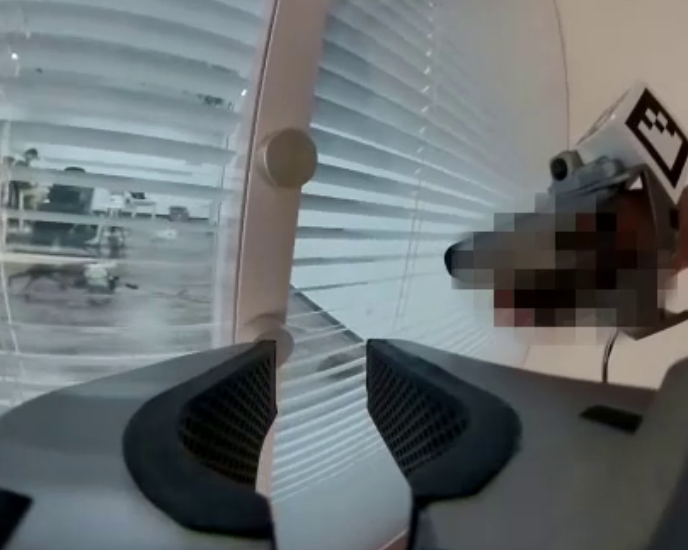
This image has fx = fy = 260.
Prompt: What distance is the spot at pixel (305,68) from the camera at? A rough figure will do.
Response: 0.11 m

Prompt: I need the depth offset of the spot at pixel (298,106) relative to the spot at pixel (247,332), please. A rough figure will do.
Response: -0.02 m

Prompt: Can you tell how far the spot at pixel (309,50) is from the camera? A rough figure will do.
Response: 0.11 m

